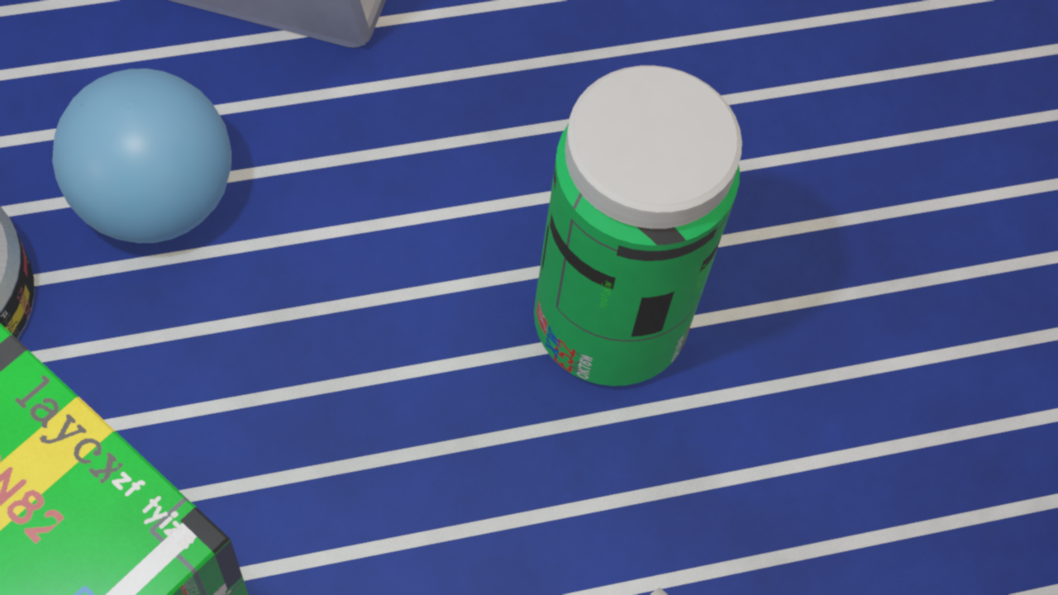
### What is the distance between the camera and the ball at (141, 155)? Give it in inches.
about 23.9 in

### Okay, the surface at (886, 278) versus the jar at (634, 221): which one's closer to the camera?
the jar at (634, 221)

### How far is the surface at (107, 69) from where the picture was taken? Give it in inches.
about 27.8 in

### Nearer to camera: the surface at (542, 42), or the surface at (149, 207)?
the surface at (149, 207)

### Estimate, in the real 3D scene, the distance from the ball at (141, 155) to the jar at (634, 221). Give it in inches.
about 8.1 in

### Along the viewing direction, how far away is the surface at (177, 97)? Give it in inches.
about 24.5 in

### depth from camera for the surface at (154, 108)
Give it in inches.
about 24.1 in

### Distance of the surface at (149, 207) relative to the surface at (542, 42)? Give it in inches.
about 8.3 in

